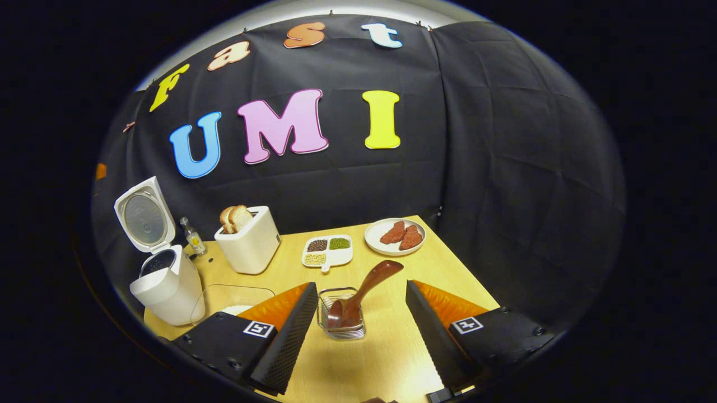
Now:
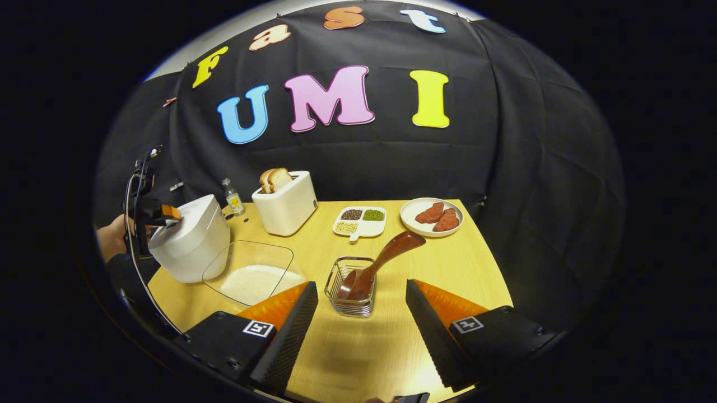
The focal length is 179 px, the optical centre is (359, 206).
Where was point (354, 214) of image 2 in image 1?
[320, 244]
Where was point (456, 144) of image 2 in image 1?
[408, 162]
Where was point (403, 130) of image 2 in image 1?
[356, 154]
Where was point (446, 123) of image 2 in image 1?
[397, 143]
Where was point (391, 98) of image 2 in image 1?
[345, 122]
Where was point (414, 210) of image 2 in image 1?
[377, 233]
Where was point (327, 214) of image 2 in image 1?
[293, 247]
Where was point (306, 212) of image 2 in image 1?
[271, 248]
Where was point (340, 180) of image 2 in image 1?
[298, 210]
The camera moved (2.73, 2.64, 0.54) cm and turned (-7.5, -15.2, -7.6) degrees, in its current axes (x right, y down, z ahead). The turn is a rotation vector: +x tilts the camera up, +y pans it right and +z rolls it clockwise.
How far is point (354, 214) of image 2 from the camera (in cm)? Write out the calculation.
In image 1: (320, 244)
Lens distortion: too large to triangulate
Depth by eye ~ 59.8 cm
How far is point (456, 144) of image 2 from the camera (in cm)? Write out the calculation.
In image 1: (408, 162)
Lens distortion: too large to triangulate
Depth by eye ~ 63.6 cm
